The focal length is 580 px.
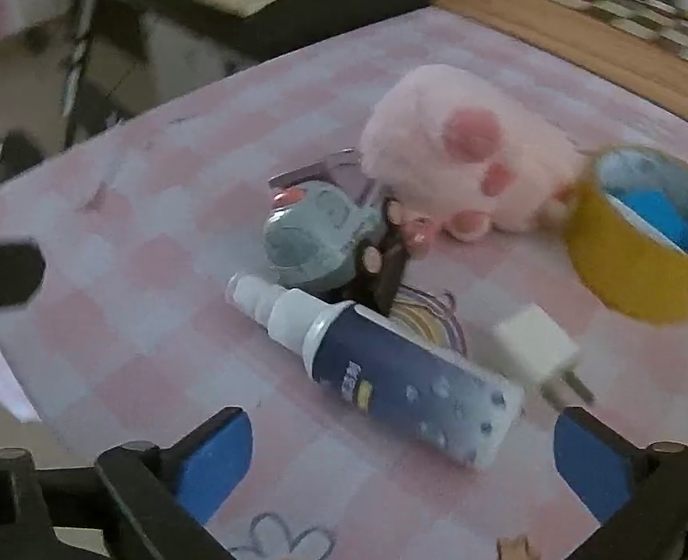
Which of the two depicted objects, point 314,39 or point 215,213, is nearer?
point 215,213

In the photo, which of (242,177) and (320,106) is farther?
(320,106)

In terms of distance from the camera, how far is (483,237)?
0.288m

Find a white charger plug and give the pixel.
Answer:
(536, 355)

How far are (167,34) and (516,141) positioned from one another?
1.246 meters

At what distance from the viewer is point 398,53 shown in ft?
1.405

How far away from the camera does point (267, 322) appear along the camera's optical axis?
0.228 metres

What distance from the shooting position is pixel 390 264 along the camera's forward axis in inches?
9.79

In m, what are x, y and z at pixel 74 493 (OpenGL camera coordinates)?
(-0.040, -0.031, -0.076)

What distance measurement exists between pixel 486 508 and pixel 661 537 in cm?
13.9

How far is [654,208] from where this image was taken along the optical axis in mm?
269

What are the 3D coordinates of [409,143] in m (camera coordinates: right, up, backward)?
(0.027, 0.058, -0.246)

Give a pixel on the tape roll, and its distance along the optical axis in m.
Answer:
(655, 232), 0.246 m

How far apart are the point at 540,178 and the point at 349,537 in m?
0.171

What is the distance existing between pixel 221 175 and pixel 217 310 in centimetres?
9.7

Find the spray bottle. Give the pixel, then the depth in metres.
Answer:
(397,372), 0.195 metres

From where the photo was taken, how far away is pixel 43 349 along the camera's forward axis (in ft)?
0.760

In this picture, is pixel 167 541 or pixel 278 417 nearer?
pixel 167 541

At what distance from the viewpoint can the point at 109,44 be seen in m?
1.914

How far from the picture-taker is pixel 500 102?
23.5 cm
